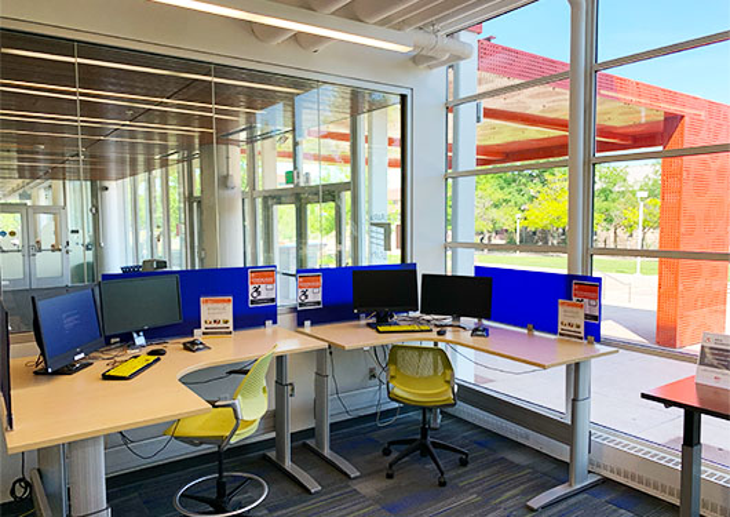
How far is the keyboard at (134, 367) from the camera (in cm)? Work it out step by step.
Opposite edges: (105, 380), (157, 356)
True span ≈ 30.5 cm
Span in the image = sqrt((157 - 105)^2 + (380 - 356)^2) = 57 px
Focal length ≈ 520 px
Distance from the camera = focal length * true span / span in the image = 520 * 30.5 / 57 = 278.2 cm
